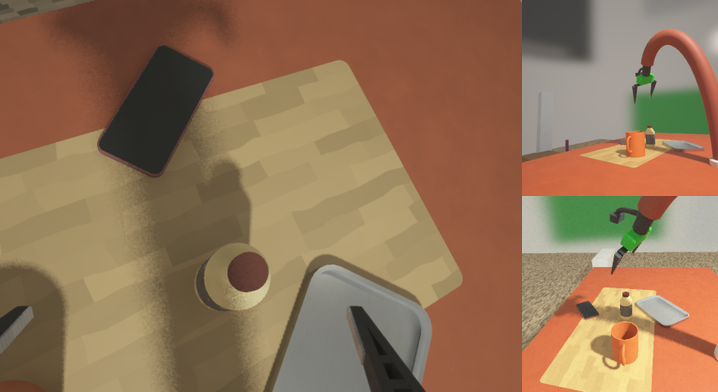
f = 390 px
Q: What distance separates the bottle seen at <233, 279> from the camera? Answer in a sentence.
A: Relative to the camera, the bottle seen at <233, 279> sits at a depth of 29.5cm.
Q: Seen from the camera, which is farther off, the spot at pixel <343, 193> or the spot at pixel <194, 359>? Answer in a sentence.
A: Out of the spot at pixel <343, 193> and the spot at pixel <194, 359>, the one further from the camera is the spot at pixel <343, 193>.
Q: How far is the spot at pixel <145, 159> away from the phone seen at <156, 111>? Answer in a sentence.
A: The direct distance between the spot at pixel <145, 159> and the phone seen at <156, 111> works out to 5.8cm.
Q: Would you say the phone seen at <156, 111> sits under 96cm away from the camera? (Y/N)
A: Y
